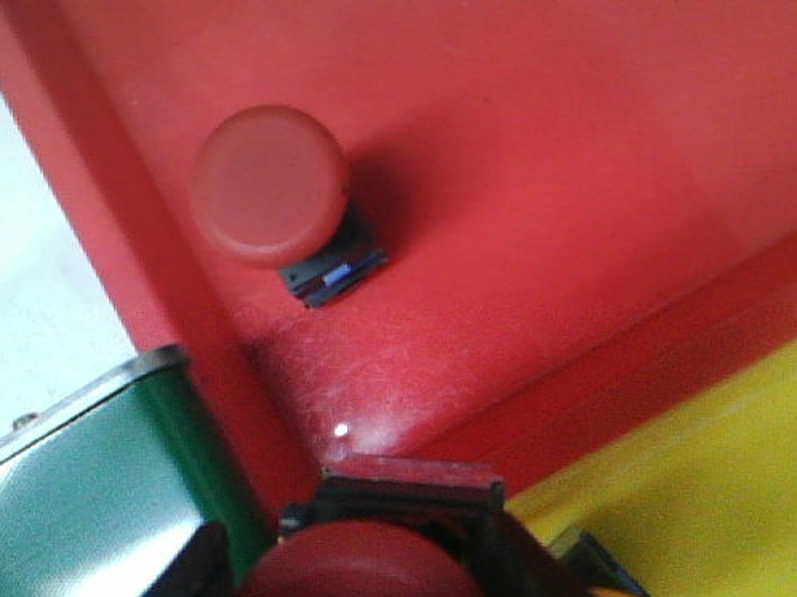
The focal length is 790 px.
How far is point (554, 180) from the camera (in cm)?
25.0
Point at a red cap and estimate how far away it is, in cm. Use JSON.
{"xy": [268, 191], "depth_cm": 18.9}
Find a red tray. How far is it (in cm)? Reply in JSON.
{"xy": [610, 191], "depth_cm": 24.6}
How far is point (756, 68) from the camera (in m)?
0.242
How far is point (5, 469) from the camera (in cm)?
20.1
